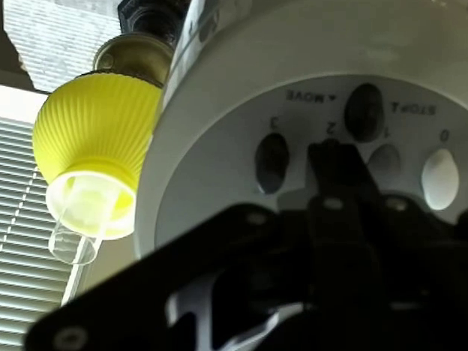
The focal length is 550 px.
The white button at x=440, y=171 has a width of 1.1 centimetres.
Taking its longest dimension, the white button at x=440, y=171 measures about 1.7 centimetres.
